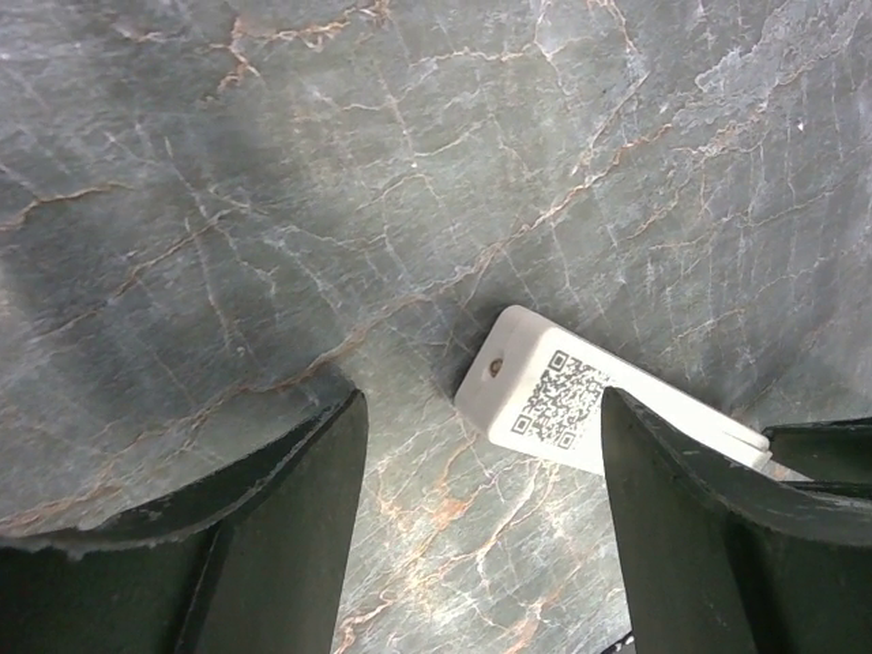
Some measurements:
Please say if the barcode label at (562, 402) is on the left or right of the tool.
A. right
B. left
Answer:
A. right
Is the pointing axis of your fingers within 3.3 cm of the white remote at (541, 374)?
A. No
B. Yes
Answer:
B. Yes
